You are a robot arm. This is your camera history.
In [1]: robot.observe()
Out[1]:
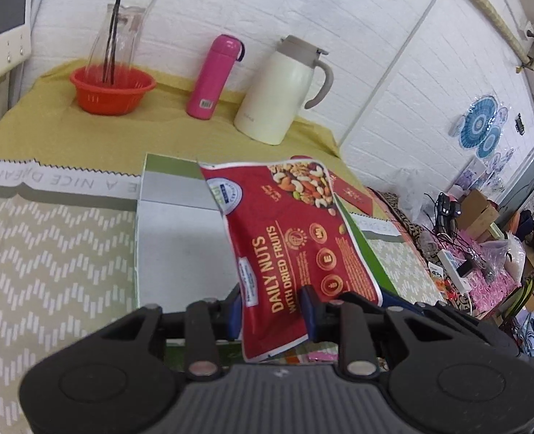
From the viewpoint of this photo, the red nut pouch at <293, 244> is 16.5 cm away.
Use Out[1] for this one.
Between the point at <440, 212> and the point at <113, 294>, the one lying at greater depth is the point at <440, 212>.
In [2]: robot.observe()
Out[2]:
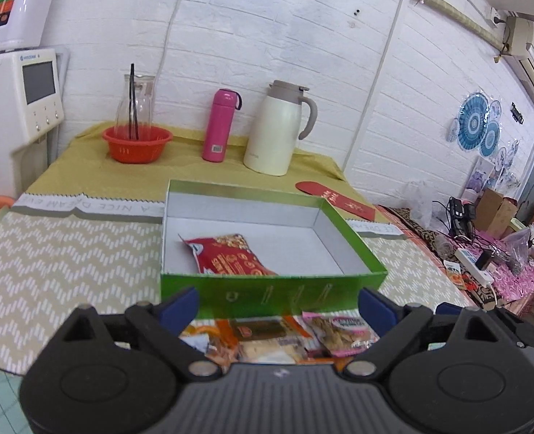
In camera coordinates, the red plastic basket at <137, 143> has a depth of 53.2 cm.
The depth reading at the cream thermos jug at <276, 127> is 68.6 cm.
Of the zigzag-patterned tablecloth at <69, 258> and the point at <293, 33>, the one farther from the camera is the point at <293, 33>.
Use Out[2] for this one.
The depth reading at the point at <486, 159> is 114.8 cm.
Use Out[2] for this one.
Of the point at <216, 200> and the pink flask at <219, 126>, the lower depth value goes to the point at <216, 200>.
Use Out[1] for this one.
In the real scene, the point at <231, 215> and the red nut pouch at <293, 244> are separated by 4.2 cm, point to point.
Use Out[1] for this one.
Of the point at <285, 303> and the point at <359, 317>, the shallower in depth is the point at <359, 317>.
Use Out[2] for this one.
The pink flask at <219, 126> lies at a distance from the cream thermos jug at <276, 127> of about 15.3 cm.
